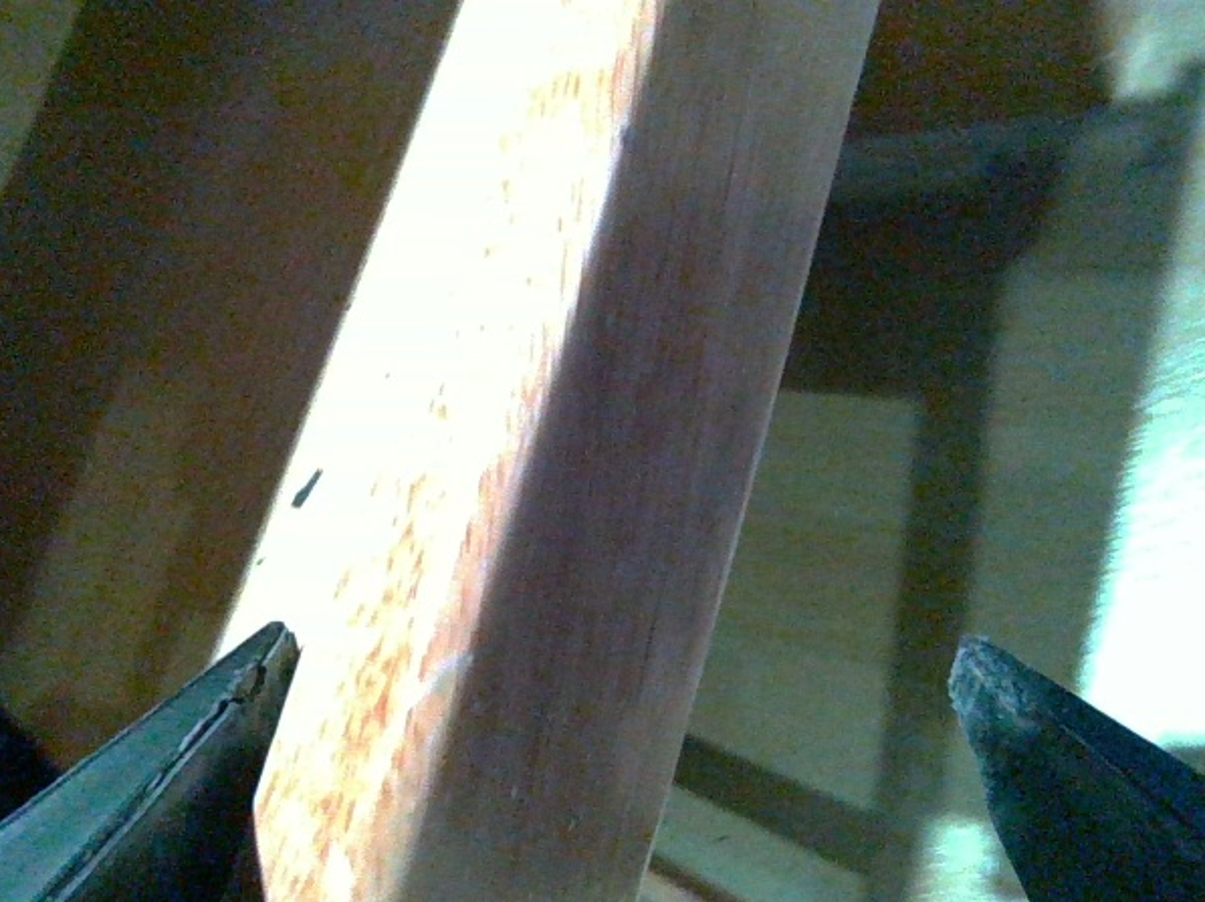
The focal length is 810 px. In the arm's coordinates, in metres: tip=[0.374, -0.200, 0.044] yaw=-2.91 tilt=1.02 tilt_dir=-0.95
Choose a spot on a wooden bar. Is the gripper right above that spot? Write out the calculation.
Wooden bar: at (580, 505)
Where the gripper would land: (628, 665)
Error right in the picture ≈ 0.008 m, after correcting for the viewing angle (in raw pixels, the point is left of the landing spot)
Error up in the picture ≈ 0.011 m
Picture right, in the arm's axes = (cos(yaw), sin(yaw)) = (cos(-2.91), sin(-2.91)) = (-0.973, -0.230)
Picture up, in the arm's axes = (-sin(yaw), cos(yaw)) = (0.230, -0.973)
Move = error right × picture right + error up × picture up = 0.008 × (-0.973, -0.230) + 0.011 × (0.230, -0.973) = (-0.005, -0.013) m
New position = tip + move = (0.374, -0.200) + (-0.005, -0.013) = (0.369, -0.213) m
Length of the move = √((-0.005)² + (-0.013)²) = 0.014 m
Lined up (within 0.02 m)? 0.014 < 0.02, so yes
